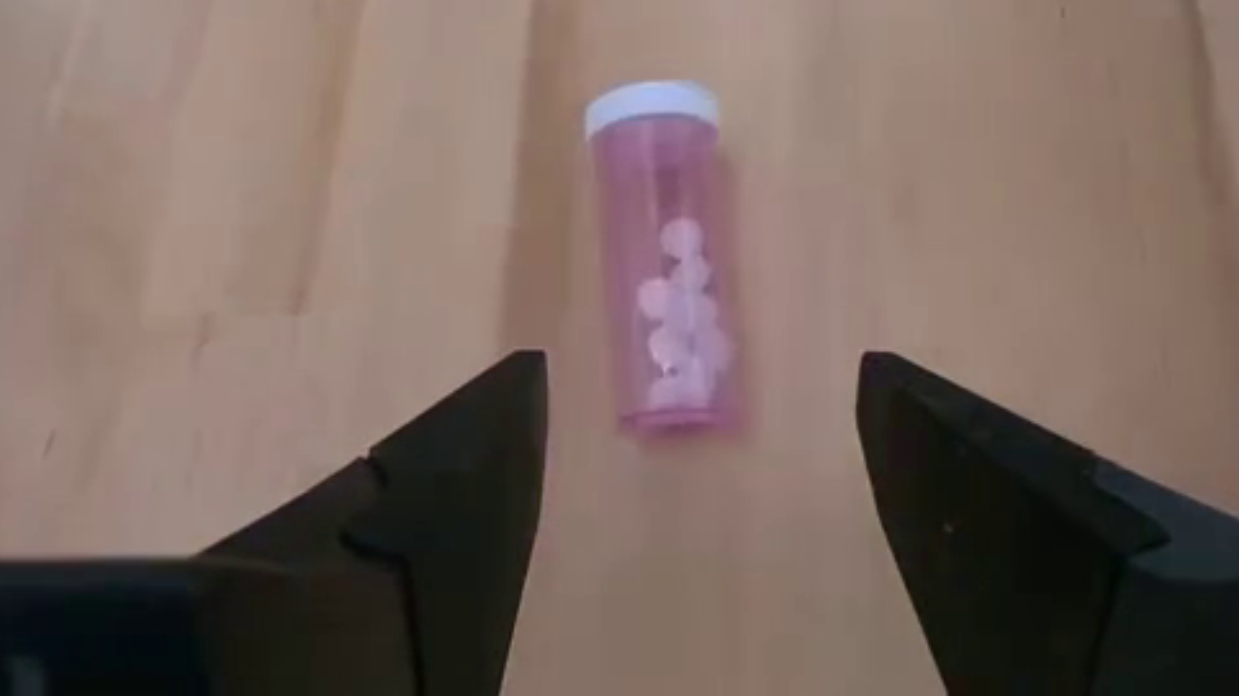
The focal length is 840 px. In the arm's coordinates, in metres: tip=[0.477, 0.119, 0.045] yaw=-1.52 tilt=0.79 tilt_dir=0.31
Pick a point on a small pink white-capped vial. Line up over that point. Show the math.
Small pink white-capped vial: pixel (661, 265)
Going straight down, the gripper lands at: (763, 438)
Gap right in the picture ≈ -0.017 m
Gap up in the picture ≈ 0.033 m
Picture right, in the arm's axes = (cos(yaw), sin(yaw)) = (cos(-1.52), sin(-1.52)) = (0.051, -0.999)
Picture up, in the arm's axes = (-sin(yaw), cos(yaw)) = (0.999, 0.051)
Move = gap right · picture right + gap up · picture up = -0.017 · (0.051, -0.999) + 0.033 · (0.999, 0.051) = (0.032, 0.019) m
Target = tip + move = (0.477, 0.119) + (0.032, 0.019) = (0.509, 0.138) m
Distance to move = √(0.032² + 0.019²) = 0.037 m
Already lined up (within 0.02 m)? 0.037 ≥ 0.02, so no
